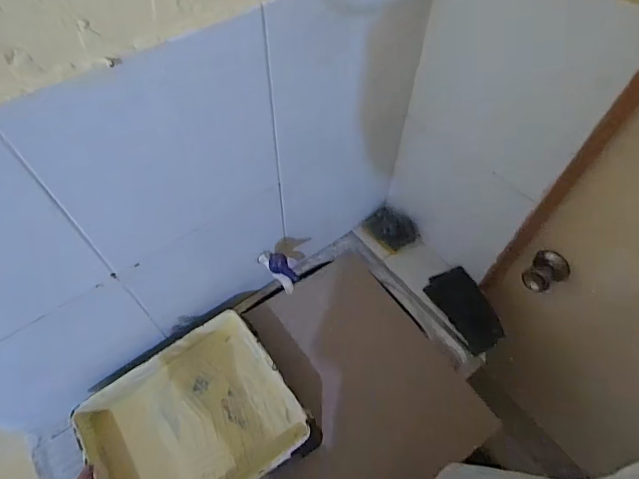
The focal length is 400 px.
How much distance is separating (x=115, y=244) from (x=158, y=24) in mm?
307

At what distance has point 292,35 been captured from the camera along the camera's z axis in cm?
49.0

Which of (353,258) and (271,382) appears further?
(353,258)

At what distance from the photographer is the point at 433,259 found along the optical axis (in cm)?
91.0

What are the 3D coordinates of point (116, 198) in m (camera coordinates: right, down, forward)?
(-0.276, -0.055, 0.520)

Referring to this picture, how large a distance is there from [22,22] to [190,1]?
15.2cm

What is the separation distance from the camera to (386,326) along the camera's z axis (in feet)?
2.803

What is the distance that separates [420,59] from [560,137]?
0.247 metres

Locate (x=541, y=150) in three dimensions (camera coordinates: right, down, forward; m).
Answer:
(0.335, -0.135, 0.631)

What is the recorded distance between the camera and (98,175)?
0.483 metres

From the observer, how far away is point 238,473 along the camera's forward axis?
25.94 inches

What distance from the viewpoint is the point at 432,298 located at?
2.910ft

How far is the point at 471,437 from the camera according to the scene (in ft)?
2.393

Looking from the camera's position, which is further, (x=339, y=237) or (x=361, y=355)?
(x=339, y=237)

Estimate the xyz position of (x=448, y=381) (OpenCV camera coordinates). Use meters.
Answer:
(0.248, 0.275, 0.791)

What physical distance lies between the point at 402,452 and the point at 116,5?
77.5 centimetres

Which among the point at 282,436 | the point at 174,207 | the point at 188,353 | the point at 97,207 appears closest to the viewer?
the point at 97,207

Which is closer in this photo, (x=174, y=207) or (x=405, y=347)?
(x=174, y=207)

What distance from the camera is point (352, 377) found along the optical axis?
0.794 meters

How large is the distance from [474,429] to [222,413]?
454 mm

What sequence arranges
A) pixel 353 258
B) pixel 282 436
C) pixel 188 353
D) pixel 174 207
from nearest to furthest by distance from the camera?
pixel 174 207, pixel 282 436, pixel 188 353, pixel 353 258

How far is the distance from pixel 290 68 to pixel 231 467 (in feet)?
2.096

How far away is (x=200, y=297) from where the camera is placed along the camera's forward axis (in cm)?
76.9
